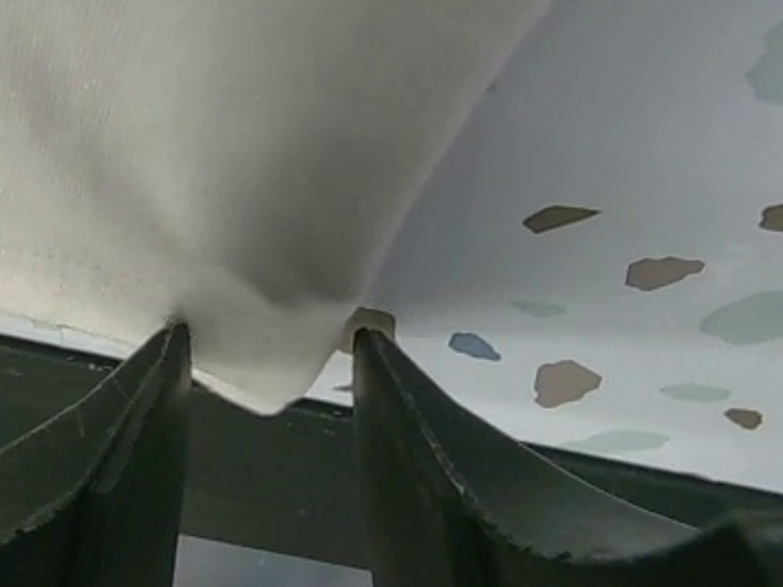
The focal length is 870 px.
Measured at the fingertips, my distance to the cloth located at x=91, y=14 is 0.072 m.
